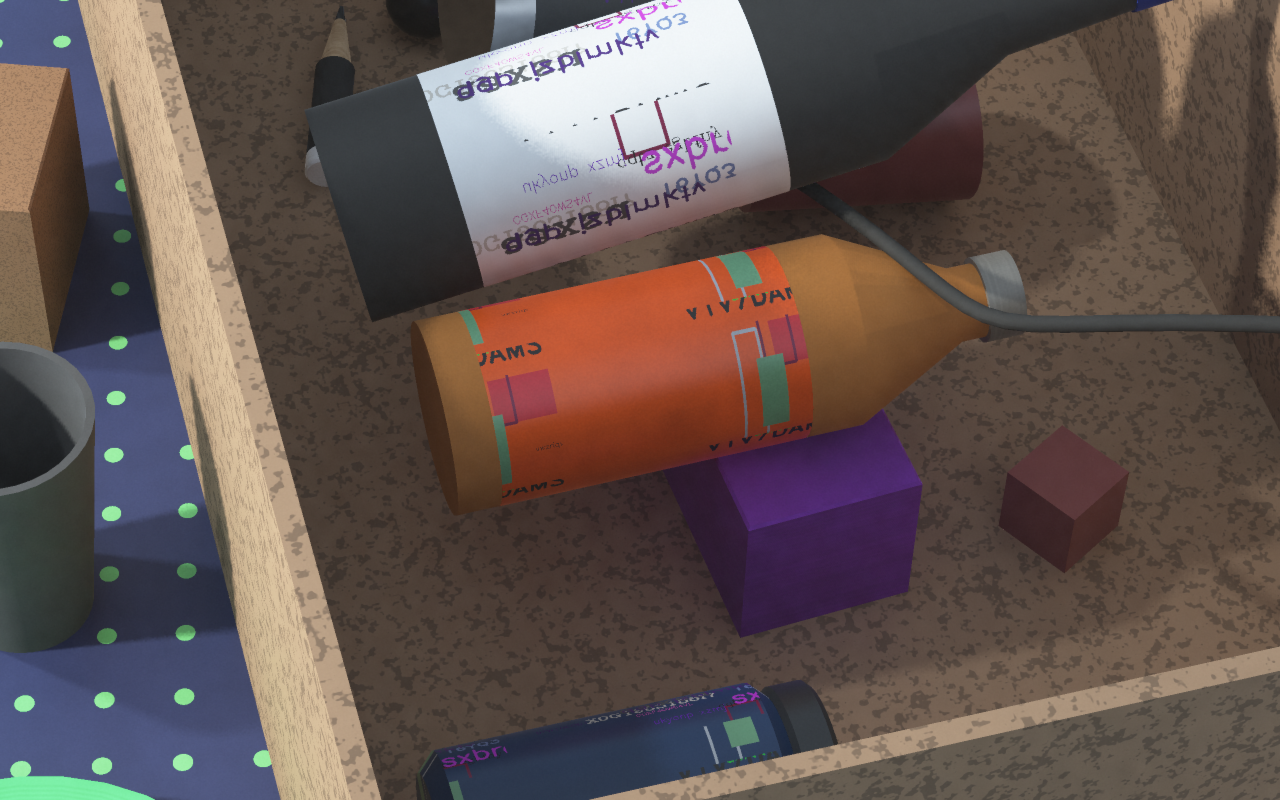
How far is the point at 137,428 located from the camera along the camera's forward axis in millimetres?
1266

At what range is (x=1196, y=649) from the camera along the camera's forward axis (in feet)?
3.963

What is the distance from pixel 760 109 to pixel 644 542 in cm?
17.9

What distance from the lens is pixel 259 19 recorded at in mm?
1405

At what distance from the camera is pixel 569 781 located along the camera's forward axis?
1082 millimetres

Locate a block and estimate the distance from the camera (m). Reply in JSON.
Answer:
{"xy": [1063, 498], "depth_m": 1.211}

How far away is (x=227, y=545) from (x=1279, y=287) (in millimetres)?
393

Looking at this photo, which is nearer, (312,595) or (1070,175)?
(312,595)

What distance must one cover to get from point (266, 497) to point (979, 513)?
35.4 centimetres

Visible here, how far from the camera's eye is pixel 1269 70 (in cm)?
121.7

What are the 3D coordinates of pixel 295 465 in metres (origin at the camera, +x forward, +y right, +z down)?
(1.253, -0.126, 0.024)

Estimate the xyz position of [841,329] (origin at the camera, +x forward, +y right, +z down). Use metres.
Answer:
(1.138, 0.067, -0.023)

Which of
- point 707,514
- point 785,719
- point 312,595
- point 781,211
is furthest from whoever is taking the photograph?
point 781,211

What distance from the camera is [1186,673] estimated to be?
933 mm

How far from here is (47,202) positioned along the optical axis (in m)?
1.258

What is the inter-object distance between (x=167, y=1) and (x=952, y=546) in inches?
16.35

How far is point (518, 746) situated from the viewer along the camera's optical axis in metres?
1.094

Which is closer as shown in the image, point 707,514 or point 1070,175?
point 707,514
